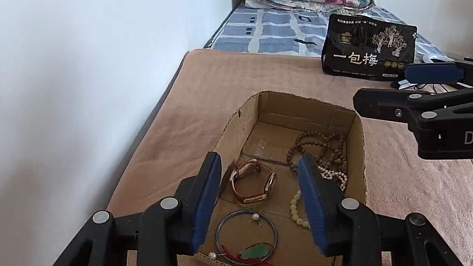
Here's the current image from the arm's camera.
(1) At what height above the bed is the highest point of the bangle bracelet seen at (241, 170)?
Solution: 0.021 m
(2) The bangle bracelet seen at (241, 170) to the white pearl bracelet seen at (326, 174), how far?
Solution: 0.114 m
